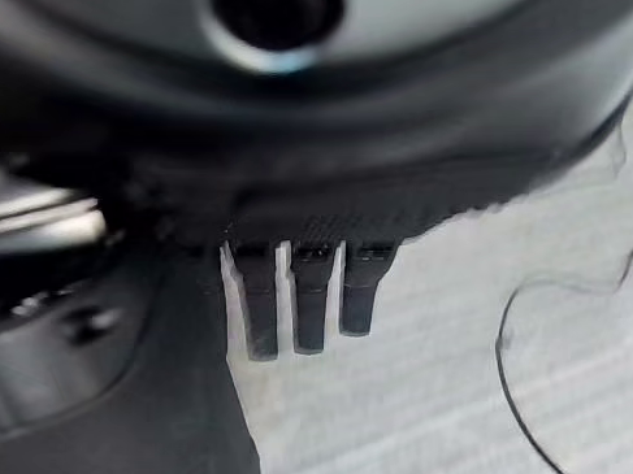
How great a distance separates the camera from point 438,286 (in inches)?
27.16

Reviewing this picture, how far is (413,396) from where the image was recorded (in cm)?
65.3

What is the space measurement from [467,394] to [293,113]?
0.733 m

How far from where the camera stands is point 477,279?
2.308 feet

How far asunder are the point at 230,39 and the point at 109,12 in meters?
0.013

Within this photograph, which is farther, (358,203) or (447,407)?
(447,407)

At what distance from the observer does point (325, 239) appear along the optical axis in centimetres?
7.0

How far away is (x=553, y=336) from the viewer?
2.338 feet

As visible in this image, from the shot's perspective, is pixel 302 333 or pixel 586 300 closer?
pixel 302 333

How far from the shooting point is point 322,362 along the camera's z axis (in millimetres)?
636

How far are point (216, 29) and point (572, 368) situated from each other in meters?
0.855

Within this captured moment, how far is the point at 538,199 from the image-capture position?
746 mm

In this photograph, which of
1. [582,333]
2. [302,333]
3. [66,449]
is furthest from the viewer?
[582,333]

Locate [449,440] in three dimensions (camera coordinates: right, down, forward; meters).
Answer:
(0.225, 0.347, 0.652)

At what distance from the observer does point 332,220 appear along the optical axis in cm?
6.4

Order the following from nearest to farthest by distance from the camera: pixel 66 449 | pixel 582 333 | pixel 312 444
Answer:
1. pixel 66 449
2. pixel 312 444
3. pixel 582 333

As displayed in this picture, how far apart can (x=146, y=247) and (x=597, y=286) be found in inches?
34.75

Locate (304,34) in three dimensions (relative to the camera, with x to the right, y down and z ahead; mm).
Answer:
(-2, -24, 49)

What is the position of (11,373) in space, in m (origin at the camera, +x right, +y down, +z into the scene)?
(-0.033, 0.015, 0.040)

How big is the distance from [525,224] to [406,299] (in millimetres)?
266

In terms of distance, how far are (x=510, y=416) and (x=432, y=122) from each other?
0.778m

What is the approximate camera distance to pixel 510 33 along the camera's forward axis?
4.9 cm
